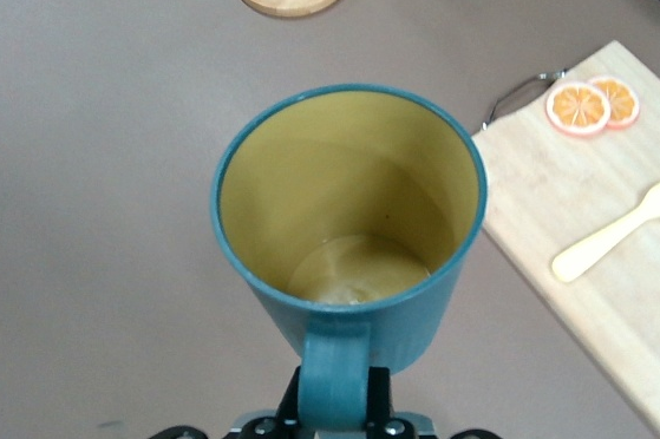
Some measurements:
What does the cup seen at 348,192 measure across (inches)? 2.8 in
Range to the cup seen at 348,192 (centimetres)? 18.9 cm
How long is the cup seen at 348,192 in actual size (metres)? 0.099 m
